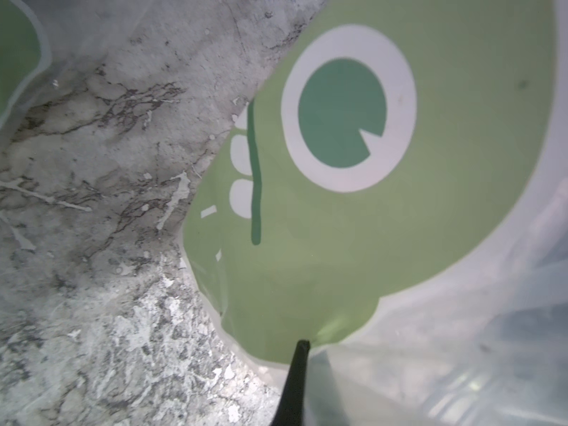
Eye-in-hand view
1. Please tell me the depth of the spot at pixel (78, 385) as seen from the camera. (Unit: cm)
17.8 centimeters
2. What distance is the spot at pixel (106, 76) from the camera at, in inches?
7.6 inches
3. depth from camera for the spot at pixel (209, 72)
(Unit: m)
0.214 meters
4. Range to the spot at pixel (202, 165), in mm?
208 millimeters
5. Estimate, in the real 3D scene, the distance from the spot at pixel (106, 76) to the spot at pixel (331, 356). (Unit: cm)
27.8 centimeters
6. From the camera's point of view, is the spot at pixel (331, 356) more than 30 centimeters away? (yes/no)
No
